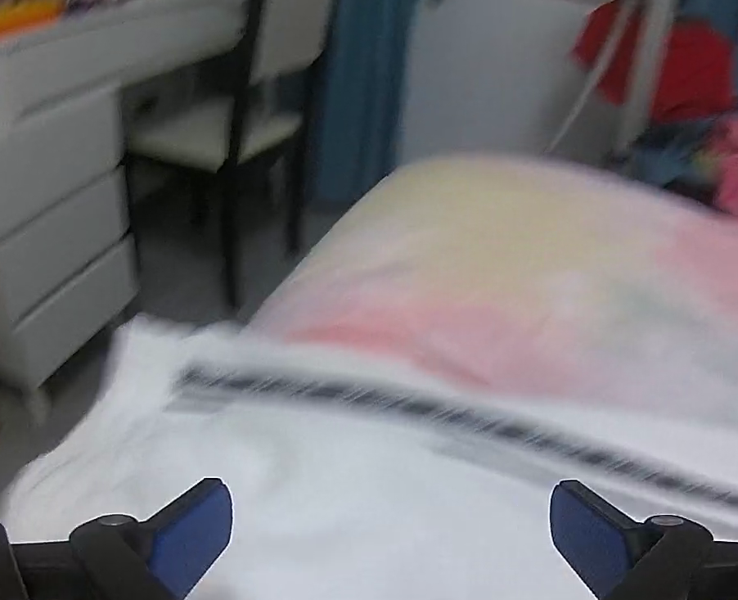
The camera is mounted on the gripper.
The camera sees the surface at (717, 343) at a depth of 572 mm.
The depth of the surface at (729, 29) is 1436 mm.
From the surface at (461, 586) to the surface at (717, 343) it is 432 mm.
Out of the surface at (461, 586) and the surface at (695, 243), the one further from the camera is the surface at (695, 243).
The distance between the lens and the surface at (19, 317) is 1062 mm.
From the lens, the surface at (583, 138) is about 1797 mm away.
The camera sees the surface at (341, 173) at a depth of 2083 mm.
